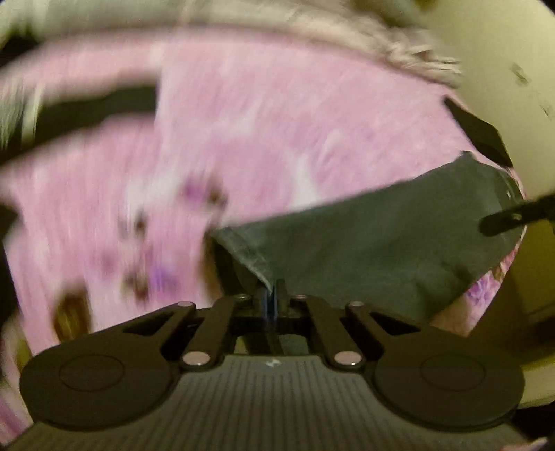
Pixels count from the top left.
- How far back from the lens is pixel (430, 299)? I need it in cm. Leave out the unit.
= 26.5
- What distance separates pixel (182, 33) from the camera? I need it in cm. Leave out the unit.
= 42.1
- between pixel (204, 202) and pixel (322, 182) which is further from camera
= pixel (322, 182)
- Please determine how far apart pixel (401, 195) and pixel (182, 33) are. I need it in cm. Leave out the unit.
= 54.1
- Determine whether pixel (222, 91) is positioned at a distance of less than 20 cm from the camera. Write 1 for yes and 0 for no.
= 0
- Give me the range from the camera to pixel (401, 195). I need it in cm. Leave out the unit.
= 34.6
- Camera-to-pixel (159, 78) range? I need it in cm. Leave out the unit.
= 32.2
